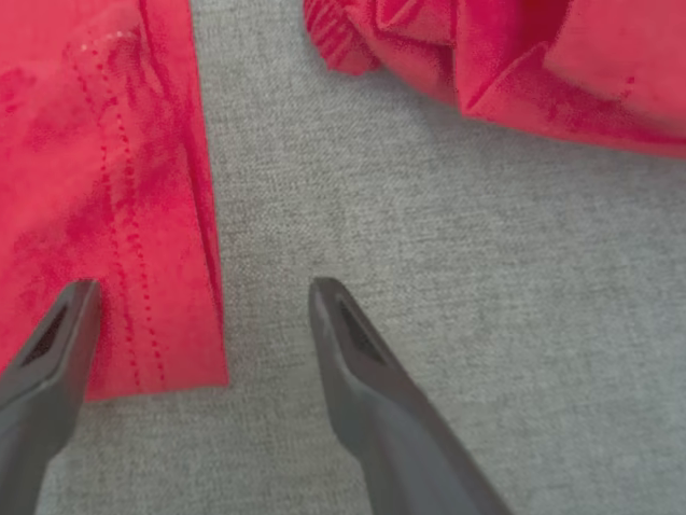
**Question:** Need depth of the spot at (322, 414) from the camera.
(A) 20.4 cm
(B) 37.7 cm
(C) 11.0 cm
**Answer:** (C)

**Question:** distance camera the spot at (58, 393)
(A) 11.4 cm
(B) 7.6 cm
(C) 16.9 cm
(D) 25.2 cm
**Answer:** (B)

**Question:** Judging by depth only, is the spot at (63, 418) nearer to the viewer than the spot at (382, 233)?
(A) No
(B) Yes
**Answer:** (B)

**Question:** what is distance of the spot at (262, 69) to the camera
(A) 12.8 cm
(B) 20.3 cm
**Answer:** (A)

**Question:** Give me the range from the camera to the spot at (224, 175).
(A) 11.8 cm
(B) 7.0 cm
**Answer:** (A)

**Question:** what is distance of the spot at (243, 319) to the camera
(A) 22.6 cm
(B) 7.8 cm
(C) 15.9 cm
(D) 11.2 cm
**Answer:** (D)

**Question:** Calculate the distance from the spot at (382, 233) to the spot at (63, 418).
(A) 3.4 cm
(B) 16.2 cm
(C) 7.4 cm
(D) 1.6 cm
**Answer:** (C)

